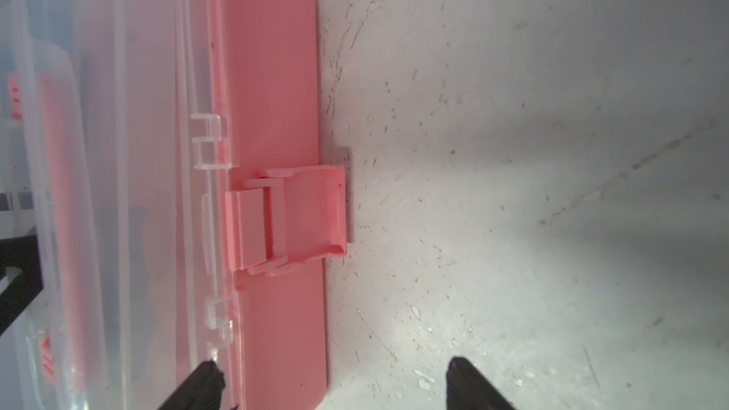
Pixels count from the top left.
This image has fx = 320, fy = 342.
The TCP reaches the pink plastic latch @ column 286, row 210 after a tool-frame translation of 2 cm left, 1 cm up and 8 cm forward.
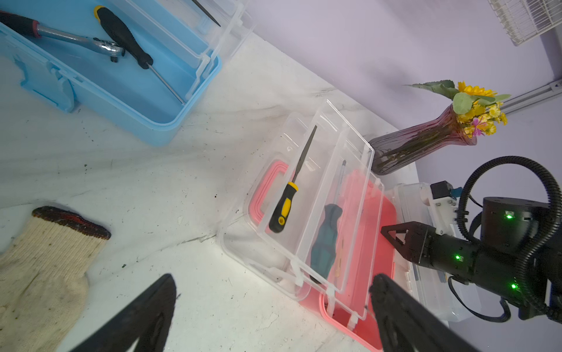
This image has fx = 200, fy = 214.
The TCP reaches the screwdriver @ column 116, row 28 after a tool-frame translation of 23 cm left, 13 cm up and 28 cm forward.
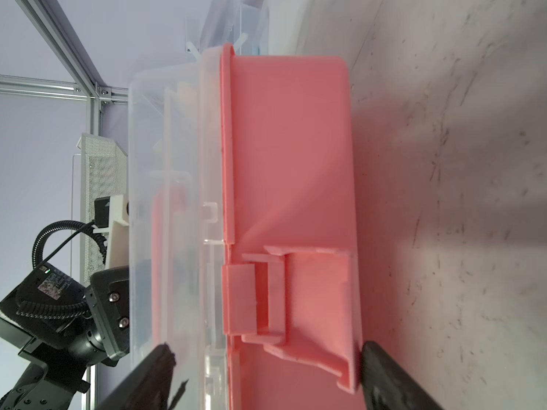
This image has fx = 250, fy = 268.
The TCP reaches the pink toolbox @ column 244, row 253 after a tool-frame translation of 1 cm left, 3 cm up and 2 cm forward.
